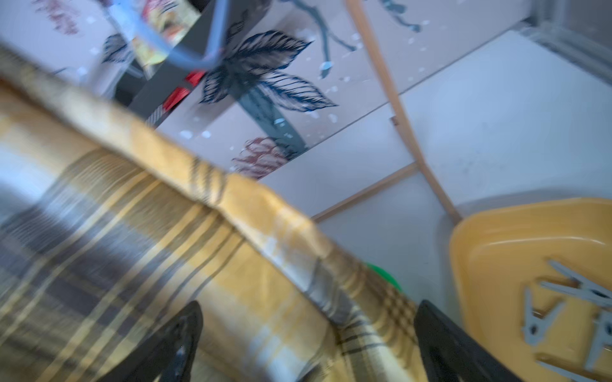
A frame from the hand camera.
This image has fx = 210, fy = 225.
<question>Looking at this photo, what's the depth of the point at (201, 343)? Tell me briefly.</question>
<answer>The depth of the point at (201, 343) is 134 millimetres.</answer>
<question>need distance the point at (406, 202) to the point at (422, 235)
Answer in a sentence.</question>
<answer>As the crow flies, the point at (406, 202) to the point at (422, 235) is 65 millimetres.</answer>
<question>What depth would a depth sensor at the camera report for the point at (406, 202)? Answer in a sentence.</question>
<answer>The camera sees the point at (406, 202) at a depth of 390 millimetres.</answer>
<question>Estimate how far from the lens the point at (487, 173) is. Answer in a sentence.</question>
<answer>The range from the camera to the point at (487, 173) is 335 millimetres.</answer>
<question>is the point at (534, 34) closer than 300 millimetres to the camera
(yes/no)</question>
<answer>no</answer>
